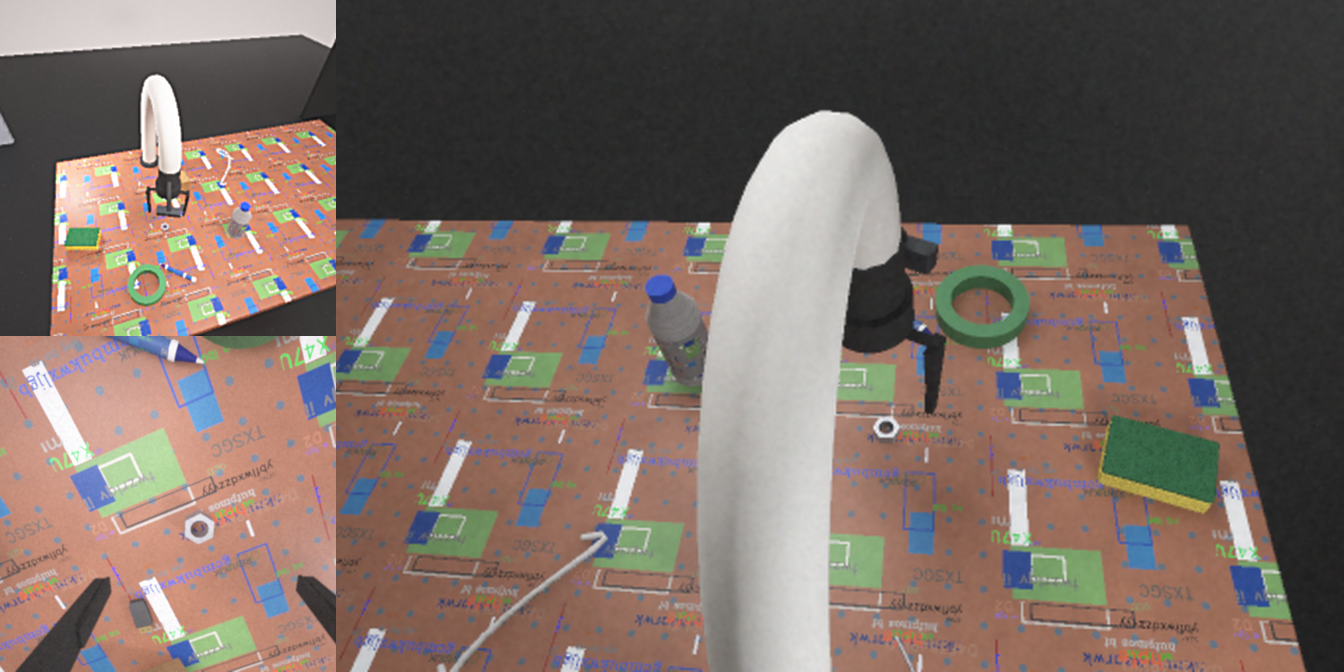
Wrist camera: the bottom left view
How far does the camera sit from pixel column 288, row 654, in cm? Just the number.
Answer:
25
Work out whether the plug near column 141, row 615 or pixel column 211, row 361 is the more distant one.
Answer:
plug near column 141, row 615
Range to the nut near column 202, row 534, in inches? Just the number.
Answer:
8
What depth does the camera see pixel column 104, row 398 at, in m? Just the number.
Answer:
0.19
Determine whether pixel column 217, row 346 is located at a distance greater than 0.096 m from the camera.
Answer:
Yes.
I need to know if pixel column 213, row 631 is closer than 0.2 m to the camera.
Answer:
No.
